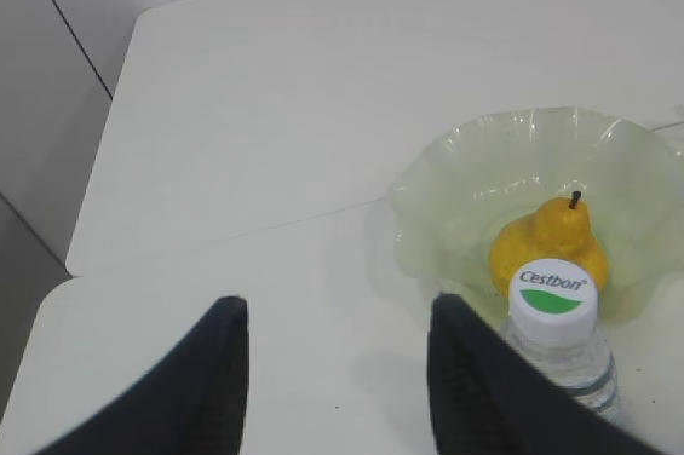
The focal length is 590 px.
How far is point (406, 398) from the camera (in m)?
0.40
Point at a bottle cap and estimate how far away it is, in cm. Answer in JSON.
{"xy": [552, 294], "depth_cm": 22.7}
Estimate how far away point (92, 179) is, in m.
0.68
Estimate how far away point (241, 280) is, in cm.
51.2
